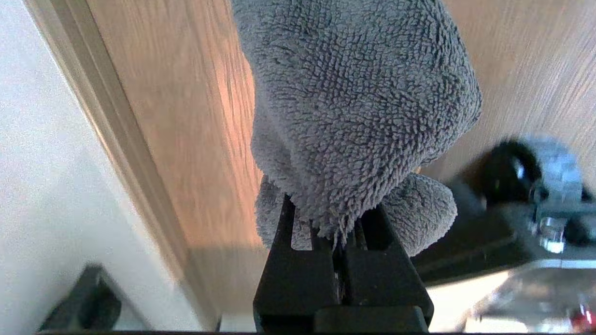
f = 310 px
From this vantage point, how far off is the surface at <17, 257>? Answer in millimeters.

Its depth is about 312 millimeters.

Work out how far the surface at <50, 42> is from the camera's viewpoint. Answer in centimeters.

35.2 centimeters from the camera.

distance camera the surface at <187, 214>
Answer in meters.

0.648 meters from the camera.

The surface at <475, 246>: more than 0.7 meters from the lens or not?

nope

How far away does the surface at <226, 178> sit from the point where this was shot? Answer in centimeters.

58.5 centimeters or so.

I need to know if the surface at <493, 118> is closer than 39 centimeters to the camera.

nope

